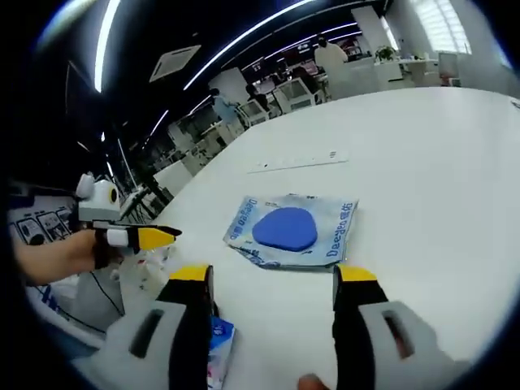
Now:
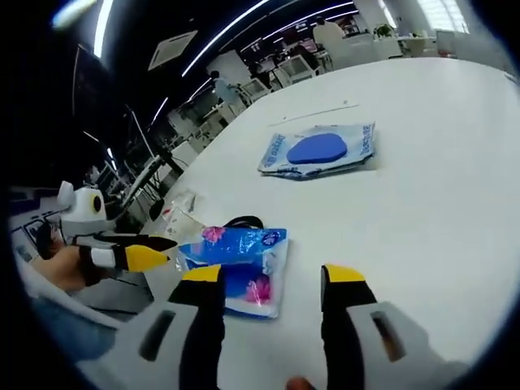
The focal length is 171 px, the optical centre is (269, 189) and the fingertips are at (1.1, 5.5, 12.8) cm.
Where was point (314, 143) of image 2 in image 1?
[282, 220]
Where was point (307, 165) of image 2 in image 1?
[270, 250]
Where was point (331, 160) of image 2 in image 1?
[297, 250]
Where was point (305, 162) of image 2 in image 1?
[269, 245]
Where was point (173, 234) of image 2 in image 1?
[145, 291]
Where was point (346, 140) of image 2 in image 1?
[319, 222]
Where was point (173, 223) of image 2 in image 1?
[143, 282]
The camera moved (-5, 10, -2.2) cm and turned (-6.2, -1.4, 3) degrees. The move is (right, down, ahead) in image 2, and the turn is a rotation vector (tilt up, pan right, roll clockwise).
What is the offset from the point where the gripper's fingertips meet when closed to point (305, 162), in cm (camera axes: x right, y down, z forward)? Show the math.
Match in image 1: (269, 245)
Lens distortion: small
Without the rotation = (269, 245) rotated by (6.2, 1.4, -3) degrees = (275, 225)
Shift in y = 225 - 162 = 63 px
Pixels from centre = 225 - 189 = 36 px
Depth = (focal length * move down - pixels from centre * move ahead) / shift = (171 * 10 - 36 * (-2.2)) / 63 = (1710 - (-79.2)) / 63 = 1789.2 / 63 = 28.4 cm
Right of the camera ≈ 6.1 cm
Down from the camera ≈ -4.7 cm
From the fingertips = (right, down, depth) - fingertips = (6.1, -4.7, 28.4) - (1.1, 5.5, 12.8) = (5.0, -10.2, 15.6) cm
Between the fingers? no
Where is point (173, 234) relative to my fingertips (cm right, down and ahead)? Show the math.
Match in image 1: (145, 291)
Lens distortion: too large to triangulate
Depth ≈ 26.3 cm
Right of the camera ≈ -17.1 cm
Down from the camera ≈ 8.0 cm
From the fingertips = (right, down, depth) - fingertips = (-17.1, 8.0, 26.3) - (1.1, 5.5, 12.8) = (-18.2, 2.5, 13.5) cm
Between the fingers? no
